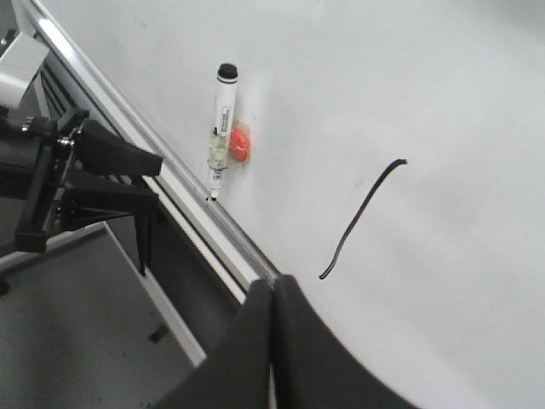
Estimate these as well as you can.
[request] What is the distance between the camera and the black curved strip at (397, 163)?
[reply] Approximately 9.2 inches.
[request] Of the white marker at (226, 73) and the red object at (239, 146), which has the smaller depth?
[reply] The white marker.
